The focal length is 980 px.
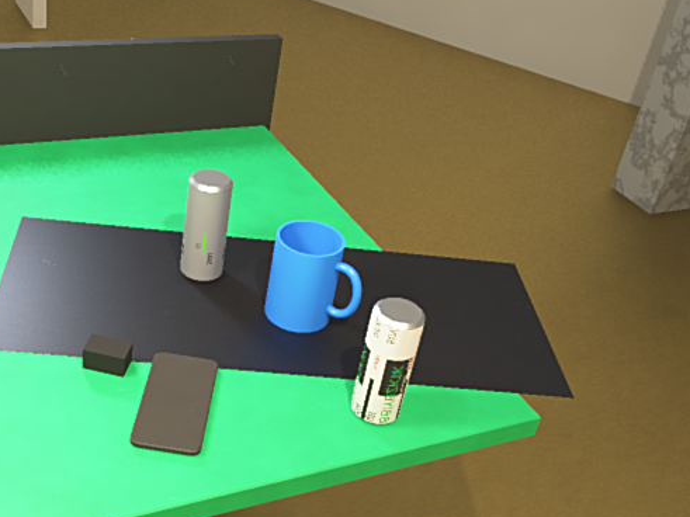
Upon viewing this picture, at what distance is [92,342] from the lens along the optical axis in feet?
3.375

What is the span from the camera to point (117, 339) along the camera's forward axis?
1.041m

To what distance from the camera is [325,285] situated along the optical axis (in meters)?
1.129

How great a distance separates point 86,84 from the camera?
1430 mm

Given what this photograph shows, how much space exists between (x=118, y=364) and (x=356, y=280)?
285mm

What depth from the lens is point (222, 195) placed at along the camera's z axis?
3.756 feet

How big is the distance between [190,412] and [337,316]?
238 mm

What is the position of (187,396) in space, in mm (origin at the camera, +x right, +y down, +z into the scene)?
(-164, 145, 1009)

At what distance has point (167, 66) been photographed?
1.479m

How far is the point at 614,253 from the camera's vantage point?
8.990 ft

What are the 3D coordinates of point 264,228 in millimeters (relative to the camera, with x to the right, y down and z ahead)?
(-110, -42, 1344)

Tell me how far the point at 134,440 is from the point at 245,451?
111 millimetres

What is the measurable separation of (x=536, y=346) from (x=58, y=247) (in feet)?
1.994

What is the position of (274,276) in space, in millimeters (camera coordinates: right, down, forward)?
(-82, 20, 1136)

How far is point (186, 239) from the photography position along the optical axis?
3.878ft

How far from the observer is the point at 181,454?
3.101 ft
